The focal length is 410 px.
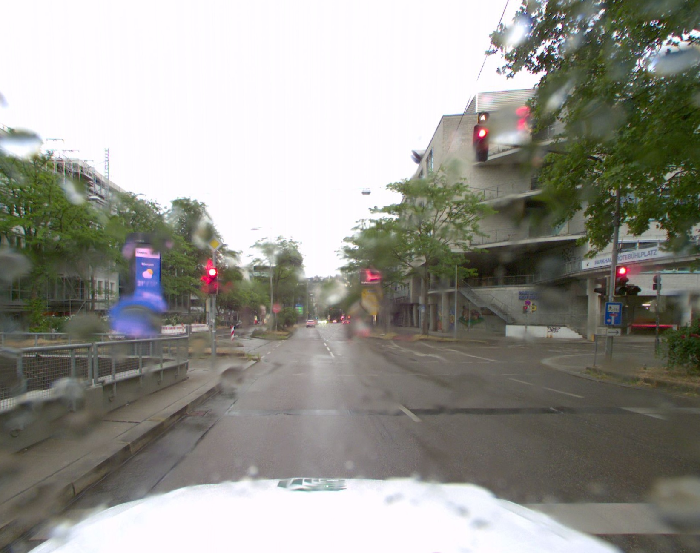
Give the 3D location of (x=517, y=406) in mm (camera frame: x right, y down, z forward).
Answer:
(3041, 2364, 7722)

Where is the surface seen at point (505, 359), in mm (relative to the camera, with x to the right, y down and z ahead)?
(6445, 3508, 17882)

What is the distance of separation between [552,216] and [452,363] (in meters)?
6.29

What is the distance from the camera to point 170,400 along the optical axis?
7012 millimetres

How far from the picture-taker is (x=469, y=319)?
45.4 meters

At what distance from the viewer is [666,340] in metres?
11.8

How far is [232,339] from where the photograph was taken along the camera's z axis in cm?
2678

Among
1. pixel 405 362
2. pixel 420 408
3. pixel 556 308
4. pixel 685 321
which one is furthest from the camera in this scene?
pixel 556 308

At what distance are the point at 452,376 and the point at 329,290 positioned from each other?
30525mm

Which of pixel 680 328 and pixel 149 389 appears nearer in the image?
pixel 149 389

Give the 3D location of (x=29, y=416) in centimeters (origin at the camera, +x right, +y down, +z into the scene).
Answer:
(-366, 157, 422)

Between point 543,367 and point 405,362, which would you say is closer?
point 543,367

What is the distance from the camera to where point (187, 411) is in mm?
6804

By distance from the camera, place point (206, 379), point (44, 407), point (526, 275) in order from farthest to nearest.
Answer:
1. point (526, 275)
2. point (206, 379)
3. point (44, 407)

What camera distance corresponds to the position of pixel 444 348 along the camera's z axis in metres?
26.5

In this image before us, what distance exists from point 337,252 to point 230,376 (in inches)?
1458

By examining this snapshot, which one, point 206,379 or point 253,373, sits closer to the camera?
point 206,379

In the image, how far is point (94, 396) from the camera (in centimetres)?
544

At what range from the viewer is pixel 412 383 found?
10.6 metres

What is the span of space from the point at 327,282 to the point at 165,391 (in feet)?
112

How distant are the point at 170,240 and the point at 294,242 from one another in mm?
17106

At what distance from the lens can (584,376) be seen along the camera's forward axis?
12065mm

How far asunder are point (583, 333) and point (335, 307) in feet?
70.6
